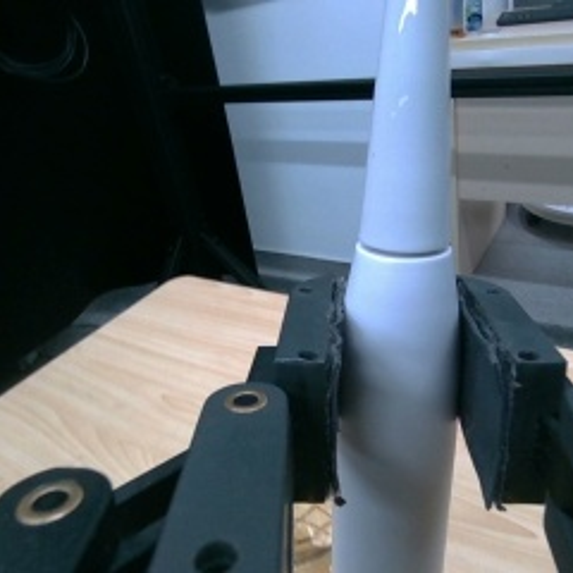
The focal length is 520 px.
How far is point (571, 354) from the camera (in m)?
0.441
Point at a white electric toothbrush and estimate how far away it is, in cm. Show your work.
Location: (397, 392)
Opposite edges: (350, 285), (455, 288)
Size in pixels = sqrt((455 - 350)^2 + (288 - 285)^2) = 105 px
Actual size ≈ 1.9 cm
Distance from the camera = focal length * actual size / size in pixels = 520 * 1.9 / 105 = 9.4 cm
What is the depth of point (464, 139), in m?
1.334
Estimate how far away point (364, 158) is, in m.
1.492
